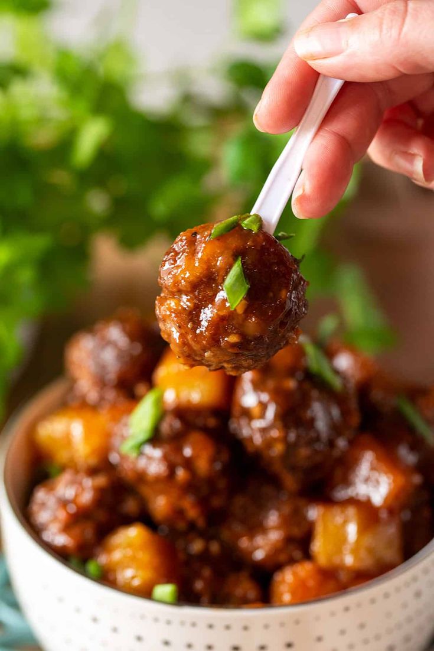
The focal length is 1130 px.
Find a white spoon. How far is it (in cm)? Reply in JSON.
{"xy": [296, 154], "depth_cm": 23.6}
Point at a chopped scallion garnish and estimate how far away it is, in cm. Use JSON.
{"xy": [144, 422], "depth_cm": 28.3}
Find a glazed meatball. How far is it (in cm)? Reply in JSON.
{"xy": [210, 302], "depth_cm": 22.1}
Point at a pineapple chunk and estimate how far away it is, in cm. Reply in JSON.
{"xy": [77, 435], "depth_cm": 30.7}
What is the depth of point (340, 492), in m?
0.287
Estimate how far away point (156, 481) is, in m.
0.280
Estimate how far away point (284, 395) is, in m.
0.278
